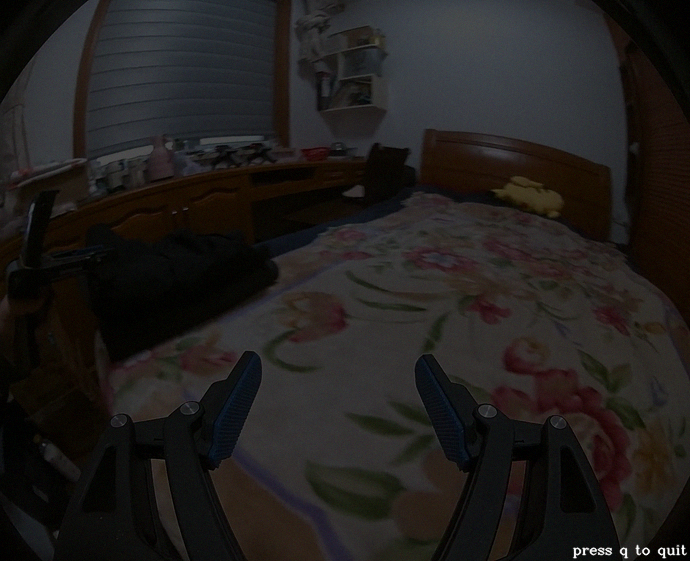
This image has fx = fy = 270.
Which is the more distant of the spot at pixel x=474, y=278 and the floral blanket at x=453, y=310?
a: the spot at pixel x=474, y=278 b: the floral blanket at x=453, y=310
a
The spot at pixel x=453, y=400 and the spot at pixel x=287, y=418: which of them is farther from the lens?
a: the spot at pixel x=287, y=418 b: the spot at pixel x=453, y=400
a
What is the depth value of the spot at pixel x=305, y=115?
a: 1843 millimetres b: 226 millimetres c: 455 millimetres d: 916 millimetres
a
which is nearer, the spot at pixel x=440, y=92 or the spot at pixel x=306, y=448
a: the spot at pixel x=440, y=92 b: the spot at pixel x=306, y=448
b
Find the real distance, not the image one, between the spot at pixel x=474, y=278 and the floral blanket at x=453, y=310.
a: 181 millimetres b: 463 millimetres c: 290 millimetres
a
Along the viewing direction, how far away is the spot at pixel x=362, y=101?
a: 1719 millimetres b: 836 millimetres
a
